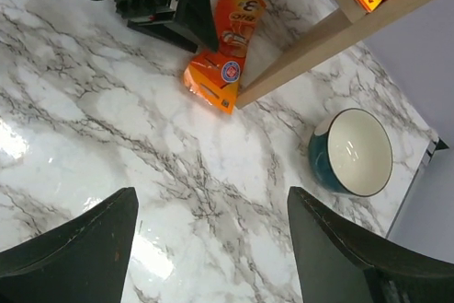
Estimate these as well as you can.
Operator: how far do the fingers have to go forward to get to the narrow orange pack near (211, 75)
No need to be exact.
Robot: 0.25 m
